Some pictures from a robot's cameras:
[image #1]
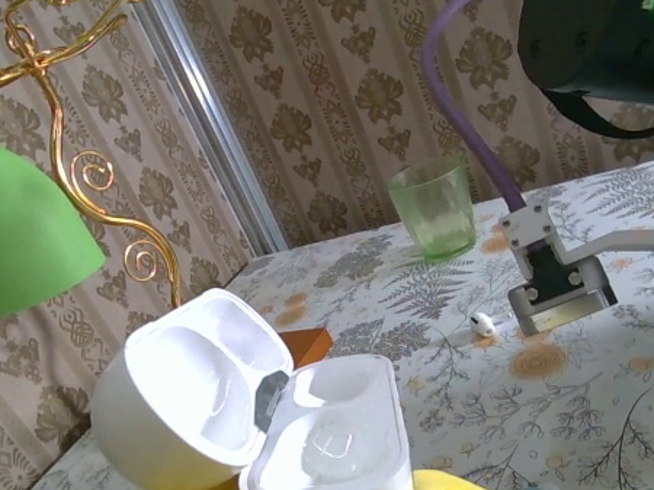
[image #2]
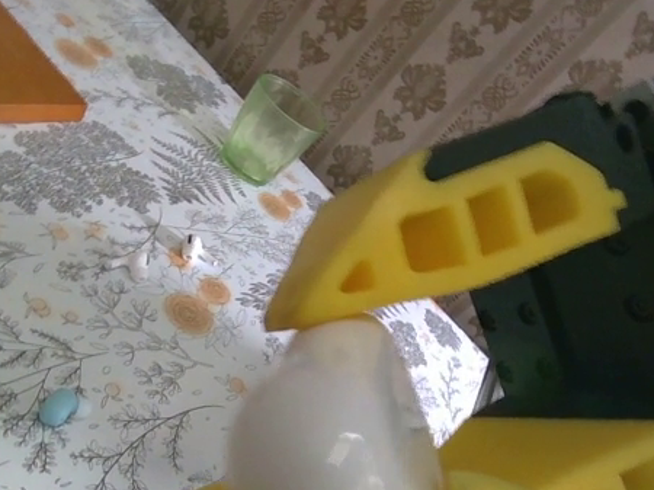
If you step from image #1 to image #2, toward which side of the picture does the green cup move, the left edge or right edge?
Left edge.

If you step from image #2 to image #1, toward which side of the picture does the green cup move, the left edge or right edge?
Right edge.

